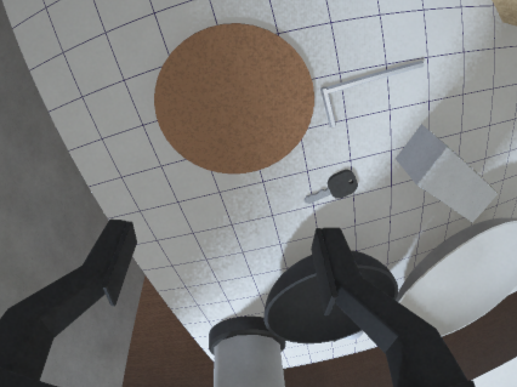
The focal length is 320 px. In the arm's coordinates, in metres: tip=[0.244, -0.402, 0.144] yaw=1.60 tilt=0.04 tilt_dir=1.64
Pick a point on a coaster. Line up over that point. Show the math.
Coaster: at (234, 98)
Spot straight below the gripper: (226, 116)
Gap right in the picture: about 0.004 m
Gap up in the picture: about 0.011 m
Picture right, in the arm's axes = (cos(yaw), sin(yaw)) = (cos(1.60), sin(1.60)) = (-0.029, 1.000)
Picture up, in the arm's axes = (-sin(yaw), cos(yaw)) = (-1.000, -0.029)
Move = gap right * picture right + gap up * picture up = 0.004 * (-0.029, 1.000) + 0.011 * (-1.000, -0.029) = (-0.011, 0.004) m
New position = tip + move = (0.244, -0.402) + (-0.011, 0.004) = (0.233, -0.398) m
Length of the move = sqrt((-0.011)^2 + 0.004^2) = 0.012 m
Lined up before the move (within 0.02 m)? 0.012 < 0.02, so yes
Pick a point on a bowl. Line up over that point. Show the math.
Bowl: at (306, 307)
Spot straight below the gripper: (226, 116)
Gap right in the picture: about 0.079 m
Gap up in the picture: about -0.196 m
Picture right, in the arm's axes = (cos(yaw), sin(yaw)) = (cos(1.60), sin(1.60)) = (-0.029, 1.000)
Picture up, in the arm's axes = (-sin(yaw), cos(yaw)) = (-1.000, -0.029)
Move = gap right * picture right + gap up * picture up = 0.079 * (-0.029, 1.000) + (-0.196) * (-1.000, -0.029) = (0.194, 0.085) m
New position = tip + move = (0.244, -0.402) + (0.194, 0.085) = (0.438, -0.317) m
Length of the move = sqrt(0.194^2 + 0.085^2) = 0.212 m
Lined up before the move (within 0.02 m)? 0.212 >= 0.02, so no
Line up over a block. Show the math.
Block: at (446, 175)
Spot straight below the gripper: (226, 116)
Gap right in the picture: about 0.147 m
Gap up in the picture: about -0.021 m
Picture right, in the arm's axes = (cos(yaw), sin(yaw)) = (cos(1.60), sin(1.60)) = (-0.029, 1.000)
Picture up, in the arm's axes = (-sin(yaw), cos(yaw)) = (-1.000, -0.029)
Move = gap right * picture right + gap up * picture up = 0.147 * (-0.029, 1.000) + (-0.021) * (-1.000, -0.029) = (0.017, 0.148) m
New position = tip + move = (0.244, -0.402) + (0.017, 0.148) = (0.261, -0.254) m
Length of the move = sqrt(0.017^2 + 0.148^2) = 0.149 m
Lined up before the move (within 0.02 m)? 0.149 >= 0.02, so no
